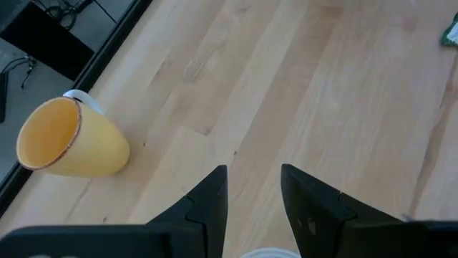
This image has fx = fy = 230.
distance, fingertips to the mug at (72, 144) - 21.6cm
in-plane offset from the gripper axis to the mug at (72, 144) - 17.4cm left, then 3.8cm down
